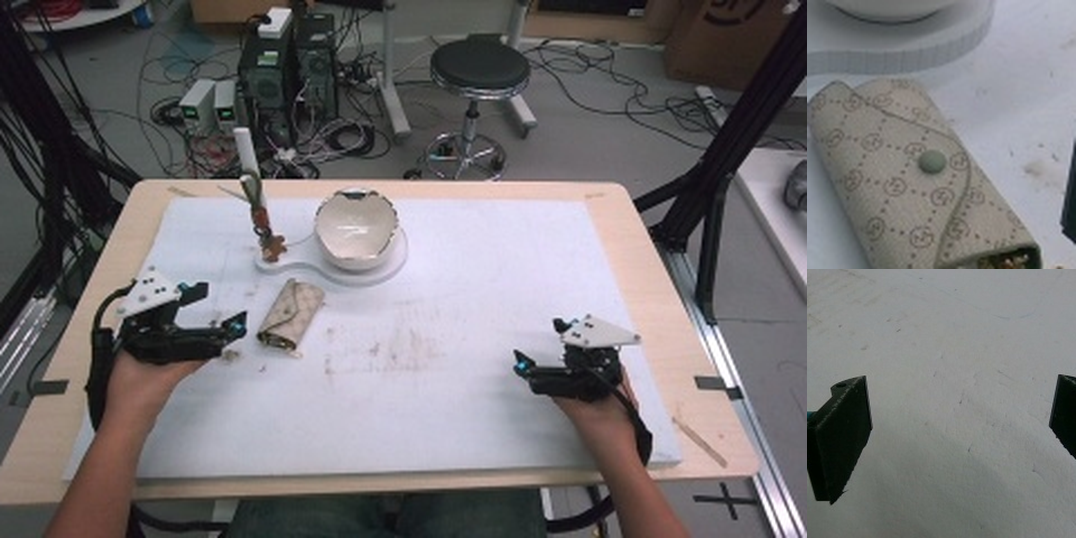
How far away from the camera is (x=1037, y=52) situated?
1.065 feet

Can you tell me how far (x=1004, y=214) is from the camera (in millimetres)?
198

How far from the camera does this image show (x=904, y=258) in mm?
172

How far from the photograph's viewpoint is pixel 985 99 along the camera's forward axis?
11.20 inches

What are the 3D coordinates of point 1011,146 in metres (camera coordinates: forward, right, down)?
(0.261, 0.033, 0.006)

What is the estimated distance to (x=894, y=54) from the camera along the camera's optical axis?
0.28m

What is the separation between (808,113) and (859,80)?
5.6 cm

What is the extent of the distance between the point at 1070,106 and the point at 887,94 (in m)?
0.11

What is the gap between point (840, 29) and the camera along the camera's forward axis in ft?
0.95

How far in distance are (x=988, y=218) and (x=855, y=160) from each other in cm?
5.5

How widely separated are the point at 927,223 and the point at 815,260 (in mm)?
50

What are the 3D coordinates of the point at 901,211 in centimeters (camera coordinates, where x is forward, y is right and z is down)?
(18.3, -1.5, 2.8)

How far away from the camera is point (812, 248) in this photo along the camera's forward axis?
0.646 ft

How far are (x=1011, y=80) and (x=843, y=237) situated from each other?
144 millimetres

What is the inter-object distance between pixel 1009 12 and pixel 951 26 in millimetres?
63

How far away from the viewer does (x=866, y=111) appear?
0.707ft

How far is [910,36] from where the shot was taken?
11.62 inches

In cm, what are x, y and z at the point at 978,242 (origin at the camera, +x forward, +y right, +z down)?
(18.2, 1.2, 3.7)
